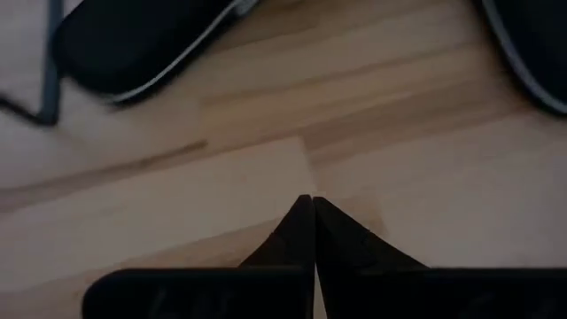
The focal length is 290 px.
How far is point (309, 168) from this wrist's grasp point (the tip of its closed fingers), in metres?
0.05

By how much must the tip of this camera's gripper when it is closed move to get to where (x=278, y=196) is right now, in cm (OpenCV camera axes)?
(-1.4, -0.1, 4.0)

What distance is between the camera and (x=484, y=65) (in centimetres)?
16.5

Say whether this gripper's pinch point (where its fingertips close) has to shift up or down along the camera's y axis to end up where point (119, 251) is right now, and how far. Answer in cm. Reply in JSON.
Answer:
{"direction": "down", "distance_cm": 2.7}

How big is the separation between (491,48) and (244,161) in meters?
0.16

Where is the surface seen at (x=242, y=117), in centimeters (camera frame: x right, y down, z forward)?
(-2.5, -2.6, 16.6)

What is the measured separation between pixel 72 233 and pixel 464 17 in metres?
0.26

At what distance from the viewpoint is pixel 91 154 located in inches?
6.53

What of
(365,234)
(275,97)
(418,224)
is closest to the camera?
(365,234)

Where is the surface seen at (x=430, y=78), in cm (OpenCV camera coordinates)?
(8.4, -4.8, 16.5)

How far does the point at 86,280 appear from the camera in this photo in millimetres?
143

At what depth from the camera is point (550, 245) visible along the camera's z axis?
13.1 cm

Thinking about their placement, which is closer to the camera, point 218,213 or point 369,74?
point 218,213

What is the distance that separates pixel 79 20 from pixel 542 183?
27.5cm

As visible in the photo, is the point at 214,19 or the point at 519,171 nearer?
the point at 519,171

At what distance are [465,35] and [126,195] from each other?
0.22 meters

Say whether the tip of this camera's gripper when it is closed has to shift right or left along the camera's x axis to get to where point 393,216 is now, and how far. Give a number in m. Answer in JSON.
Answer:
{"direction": "right", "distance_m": 0.043}

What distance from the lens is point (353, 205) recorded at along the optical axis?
0.14 m

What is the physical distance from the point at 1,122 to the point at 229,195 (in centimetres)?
15.6

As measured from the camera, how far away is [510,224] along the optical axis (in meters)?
0.14

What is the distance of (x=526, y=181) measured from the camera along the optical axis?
0.14 m

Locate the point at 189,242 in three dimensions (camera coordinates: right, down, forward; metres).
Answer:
(-0.049, 0.041, 0.145)

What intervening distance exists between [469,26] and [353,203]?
0.13 metres

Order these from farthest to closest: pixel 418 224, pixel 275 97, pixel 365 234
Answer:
pixel 275 97 > pixel 418 224 > pixel 365 234

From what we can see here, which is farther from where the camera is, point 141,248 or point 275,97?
point 275,97

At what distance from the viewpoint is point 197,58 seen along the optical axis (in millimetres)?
183

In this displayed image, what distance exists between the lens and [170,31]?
16.8 cm
